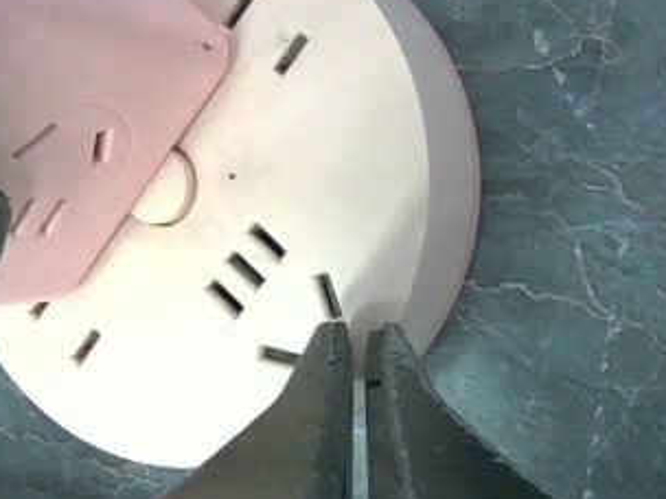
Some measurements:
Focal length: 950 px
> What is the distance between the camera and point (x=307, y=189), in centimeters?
15.0 cm
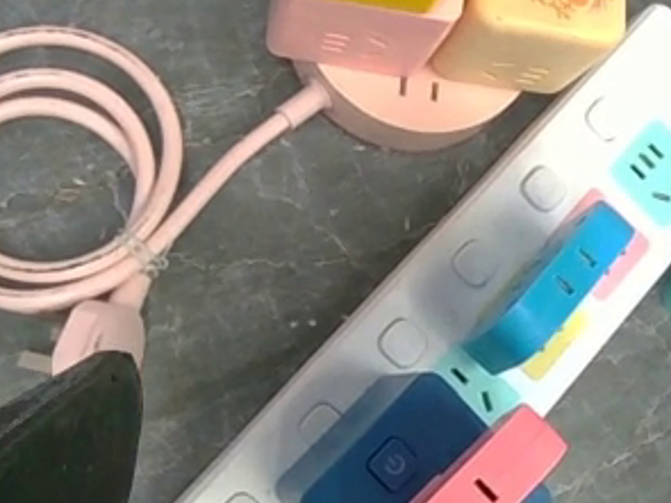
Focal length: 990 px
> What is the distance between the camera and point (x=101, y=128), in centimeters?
37.1 cm
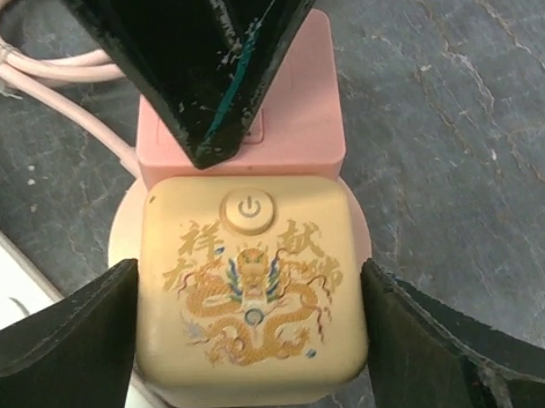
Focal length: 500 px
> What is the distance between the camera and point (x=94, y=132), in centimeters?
22.3 cm
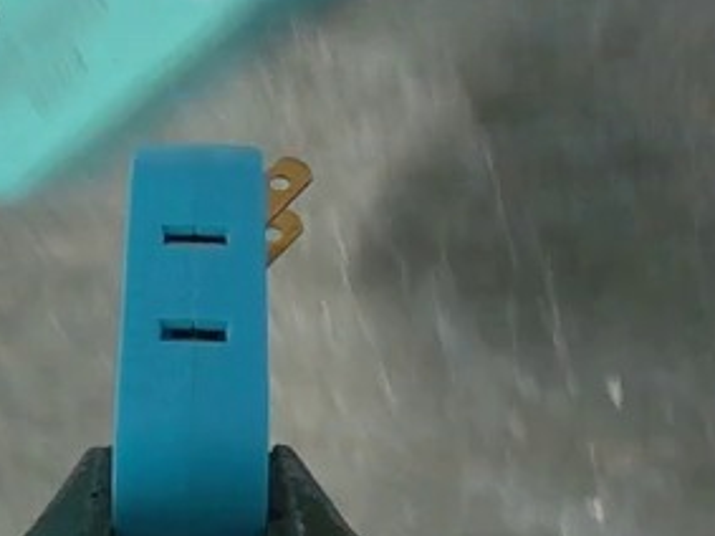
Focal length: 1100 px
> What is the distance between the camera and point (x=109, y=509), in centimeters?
11.5 cm
